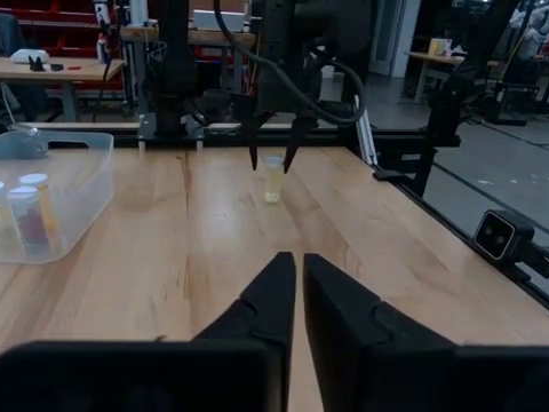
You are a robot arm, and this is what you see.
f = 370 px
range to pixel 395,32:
483.9 cm
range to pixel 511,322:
33.9 cm
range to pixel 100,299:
32.8 cm
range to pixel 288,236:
44.8 cm
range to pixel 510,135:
398.9 cm
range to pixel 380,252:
43.0 cm
